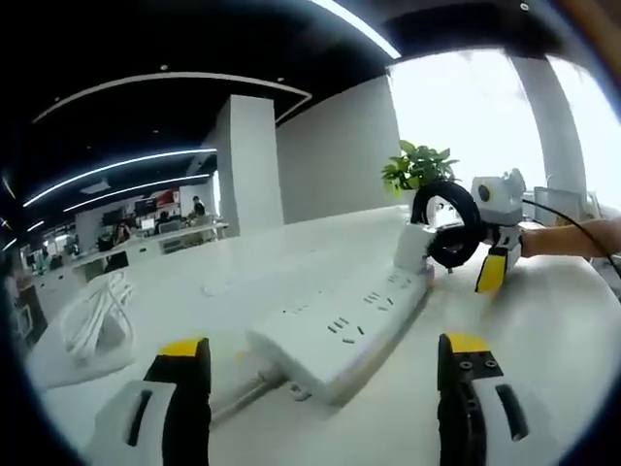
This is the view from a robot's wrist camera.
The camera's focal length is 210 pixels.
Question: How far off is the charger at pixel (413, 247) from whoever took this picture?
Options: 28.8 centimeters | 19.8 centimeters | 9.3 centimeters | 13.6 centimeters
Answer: 19.8 centimeters

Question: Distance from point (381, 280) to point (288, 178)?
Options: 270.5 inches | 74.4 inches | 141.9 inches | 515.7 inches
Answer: 141.9 inches

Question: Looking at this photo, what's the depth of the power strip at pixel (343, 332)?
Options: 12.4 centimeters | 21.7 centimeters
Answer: 12.4 centimeters

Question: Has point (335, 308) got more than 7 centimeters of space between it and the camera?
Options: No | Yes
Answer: Yes

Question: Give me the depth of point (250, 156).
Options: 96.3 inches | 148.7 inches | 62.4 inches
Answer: 96.3 inches

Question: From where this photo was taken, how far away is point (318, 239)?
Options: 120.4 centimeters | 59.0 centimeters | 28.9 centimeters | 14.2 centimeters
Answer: 59.0 centimeters

